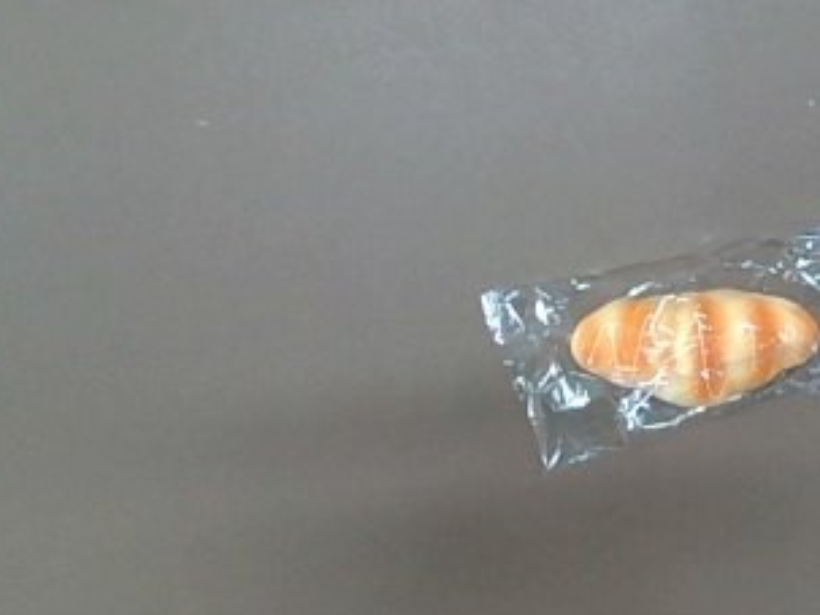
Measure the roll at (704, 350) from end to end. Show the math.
True size ≈ 13.2 cm
Edge pixels: (572, 350), (815, 350)
Size in the image = 815 - 572 = 243 px
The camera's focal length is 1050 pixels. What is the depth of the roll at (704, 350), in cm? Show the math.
Depth = focal length * true size / size in the image = 1050 * 13.2 / 243 = 57.0 cm
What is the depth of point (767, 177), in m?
0.57
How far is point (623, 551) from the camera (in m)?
0.59
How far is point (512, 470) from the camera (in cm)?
58.5
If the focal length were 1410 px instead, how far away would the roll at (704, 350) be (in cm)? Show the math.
Depth = focal length * true size / size in the image = 1410 * 13.2 / 243 = 76.6 cm
